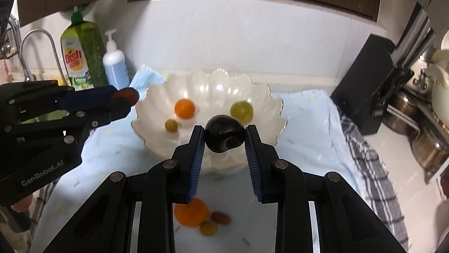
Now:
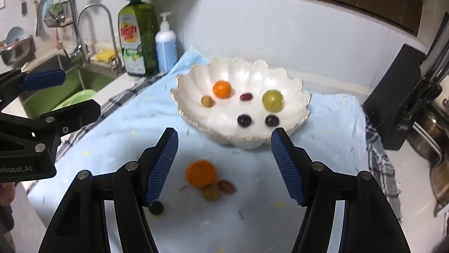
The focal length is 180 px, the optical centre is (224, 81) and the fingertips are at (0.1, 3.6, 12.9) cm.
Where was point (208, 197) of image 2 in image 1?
[206, 232]
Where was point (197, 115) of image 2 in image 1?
[165, 143]
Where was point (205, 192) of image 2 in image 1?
[201, 228]
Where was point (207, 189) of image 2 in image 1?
[202, 225]
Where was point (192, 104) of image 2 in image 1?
[157, 131]
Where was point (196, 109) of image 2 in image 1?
[162, 137]
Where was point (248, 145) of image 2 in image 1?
[228, 167]
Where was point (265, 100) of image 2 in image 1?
[234, 113]
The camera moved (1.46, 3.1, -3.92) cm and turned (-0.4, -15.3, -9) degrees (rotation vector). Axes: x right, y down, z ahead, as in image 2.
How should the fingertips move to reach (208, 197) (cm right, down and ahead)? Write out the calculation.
Same point in image 1: (206, 232)
Lens distortion: too large to triangulate
Estimated depth: about 21.4 cm
Right of the camera: about -2.2 cm
Down from the camera: about 16.2 cm
From the fingertips = (right, down, depth) - fingertips = (-2.2, 16.2, 21.4) - (0.1, 3.6, 12.9) = (-2.3, 12.6, 8.5) cm
Between the fingers? no
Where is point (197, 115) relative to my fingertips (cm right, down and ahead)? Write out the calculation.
Same point in image 1: (165, 143)
Lens distortion: too large to triangulate
Estimated depth: about 36.0 cm
Right of the camera: about -5.4 cm
Down from the camera: about 7.0 cm
From the fingertips = (right, down, depth) - fingertips = (-5.4, 7.0, 36.0) - (0.1, 3.6, 12.9) = (-5.5, 3.4, 23.1) cm
Between the fingers? no
